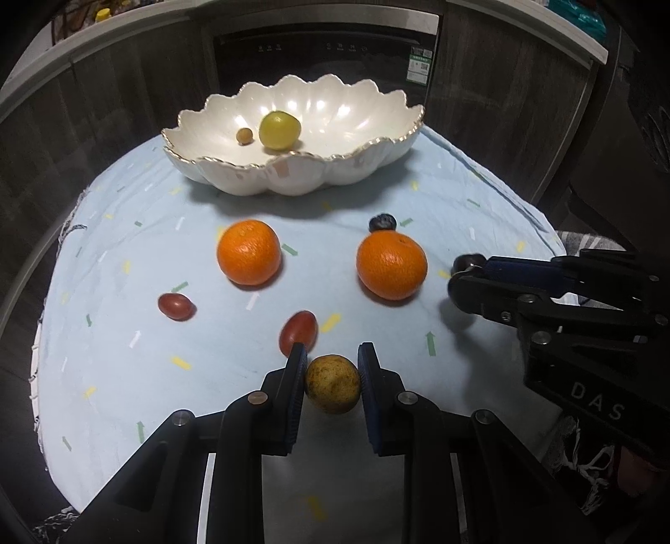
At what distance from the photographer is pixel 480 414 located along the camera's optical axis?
64 mm

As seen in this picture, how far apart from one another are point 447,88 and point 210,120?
0.447 m

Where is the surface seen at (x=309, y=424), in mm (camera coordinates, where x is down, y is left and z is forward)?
(74, 12, 122)

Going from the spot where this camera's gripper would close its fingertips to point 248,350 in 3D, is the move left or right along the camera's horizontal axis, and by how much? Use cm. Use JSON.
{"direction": "left", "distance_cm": 5.0}

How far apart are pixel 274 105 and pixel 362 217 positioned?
0.832 feet

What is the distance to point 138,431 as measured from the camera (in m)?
0.108

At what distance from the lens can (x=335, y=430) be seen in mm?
121

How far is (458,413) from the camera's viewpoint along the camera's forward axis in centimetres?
12.4

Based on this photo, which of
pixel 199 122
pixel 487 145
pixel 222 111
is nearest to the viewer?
pixel 199 122

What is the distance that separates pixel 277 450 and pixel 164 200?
0.900 ft

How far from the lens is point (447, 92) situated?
375 mm

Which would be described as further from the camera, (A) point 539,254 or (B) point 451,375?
(A) point 539,254

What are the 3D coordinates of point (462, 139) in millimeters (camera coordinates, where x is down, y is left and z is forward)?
(-320, -287, 444)

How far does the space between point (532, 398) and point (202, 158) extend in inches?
11.10

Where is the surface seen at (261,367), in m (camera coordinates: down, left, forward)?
(0.048, 0.041, 0.140)

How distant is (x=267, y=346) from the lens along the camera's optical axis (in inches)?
5.83

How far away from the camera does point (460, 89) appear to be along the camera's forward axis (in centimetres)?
35.6

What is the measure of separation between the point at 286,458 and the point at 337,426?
3.3 cm

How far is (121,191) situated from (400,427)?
0.393m

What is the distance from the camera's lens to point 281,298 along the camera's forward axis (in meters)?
0.167

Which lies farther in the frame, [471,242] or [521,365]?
[471,242]

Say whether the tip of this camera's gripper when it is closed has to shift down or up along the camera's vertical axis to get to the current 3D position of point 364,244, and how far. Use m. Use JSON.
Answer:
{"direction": "up", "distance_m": 0.059}

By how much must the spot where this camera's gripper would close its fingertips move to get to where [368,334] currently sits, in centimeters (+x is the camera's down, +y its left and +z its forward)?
(-0.4, -2.2, 2.2)

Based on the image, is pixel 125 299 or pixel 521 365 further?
pixel 125 299

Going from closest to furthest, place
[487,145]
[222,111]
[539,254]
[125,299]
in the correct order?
[125,299], [539,254], [222,111], [487,145]

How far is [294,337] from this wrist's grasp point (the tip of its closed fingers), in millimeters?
22

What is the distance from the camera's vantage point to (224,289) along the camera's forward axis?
170mm
